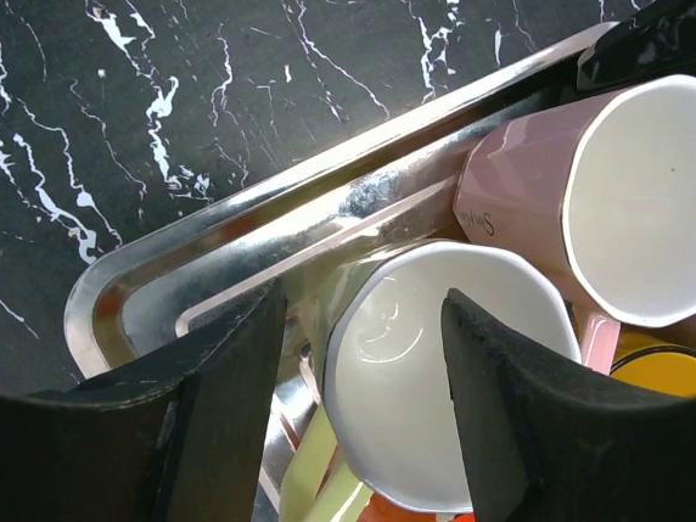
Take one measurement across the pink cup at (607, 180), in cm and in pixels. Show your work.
Actual size ≈ 8.6 cm
Edge pixels: (560, 107), (694, 313)
Apparent size = √((694 - 560)² + (313 - 107)²) = 246 px
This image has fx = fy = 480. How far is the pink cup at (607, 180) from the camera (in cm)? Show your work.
Distance = focal length × actual size / apparent size = 480 × 8.6 / 246 = 16.8 cm
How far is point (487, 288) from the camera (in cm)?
16.0
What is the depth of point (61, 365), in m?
0.223
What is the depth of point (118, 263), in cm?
21.7
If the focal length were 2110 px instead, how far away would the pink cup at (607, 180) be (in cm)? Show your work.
Distance = focal length × actual size / apparent size = 2110 × 8.6 / 246 = 73.8 cm
